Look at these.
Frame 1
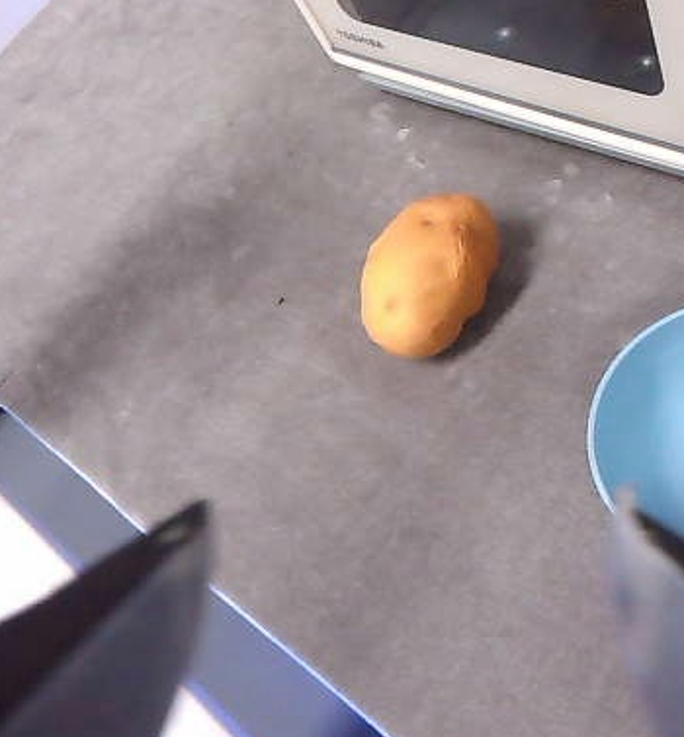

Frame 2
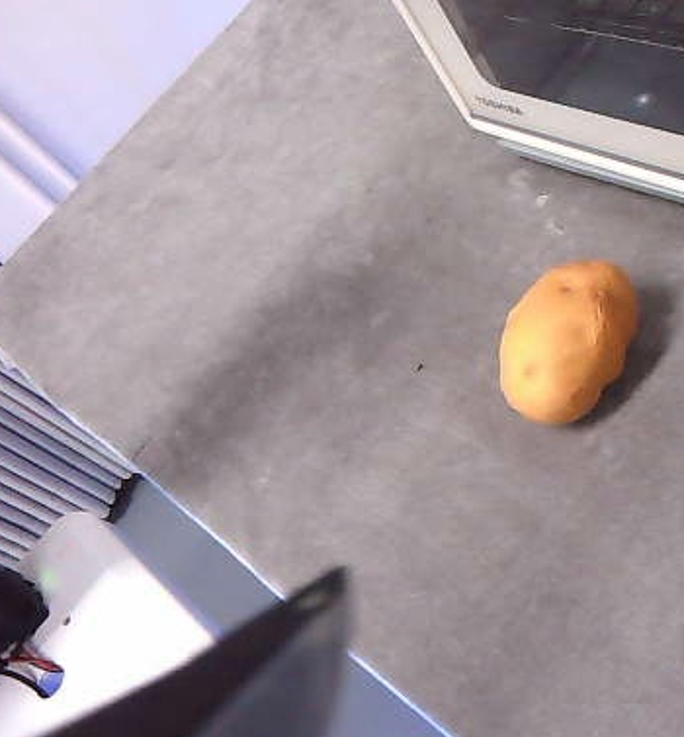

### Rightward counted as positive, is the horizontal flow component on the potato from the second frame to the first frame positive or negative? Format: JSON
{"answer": "negative"}

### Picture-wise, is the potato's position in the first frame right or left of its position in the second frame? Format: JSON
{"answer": "left"}

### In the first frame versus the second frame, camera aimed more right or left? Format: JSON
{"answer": "right"}

